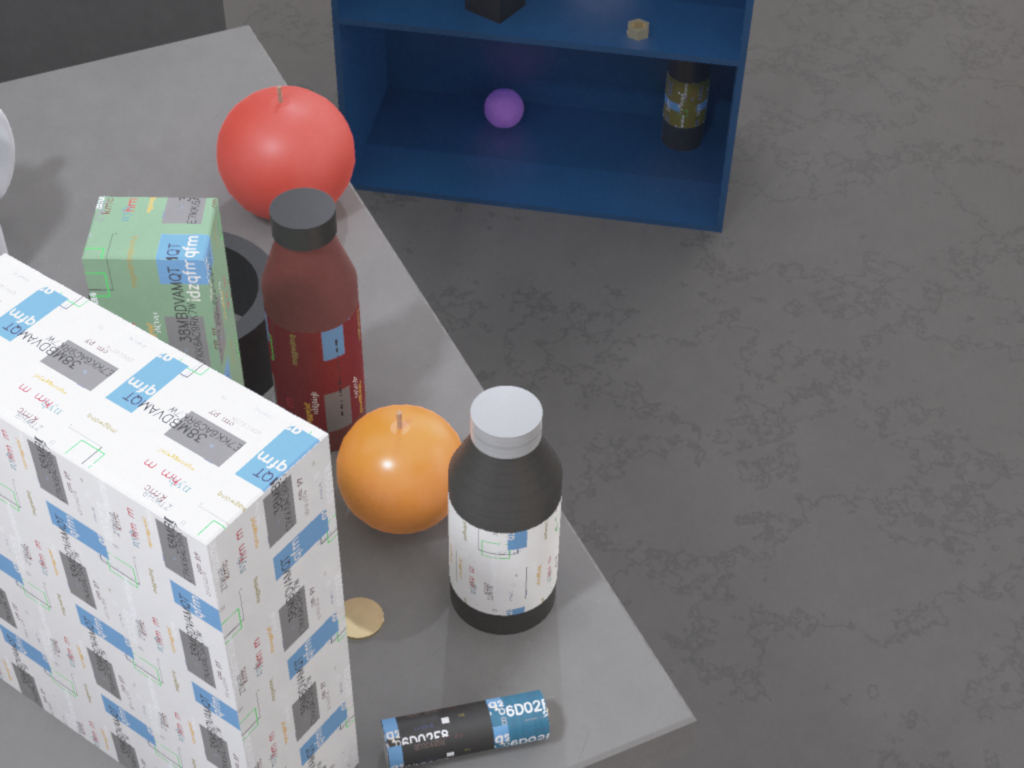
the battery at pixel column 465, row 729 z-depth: 0.7 m
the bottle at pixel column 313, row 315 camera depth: 0.8 m
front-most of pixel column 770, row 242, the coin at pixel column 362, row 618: the coin at pixel column 362, row 618
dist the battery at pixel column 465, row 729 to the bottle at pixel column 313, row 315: 0.2 m
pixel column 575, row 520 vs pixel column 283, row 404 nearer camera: pixel column 283, row 404
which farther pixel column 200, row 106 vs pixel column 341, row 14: pixel column 341, row 14
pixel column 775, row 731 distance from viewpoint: 1.7 m
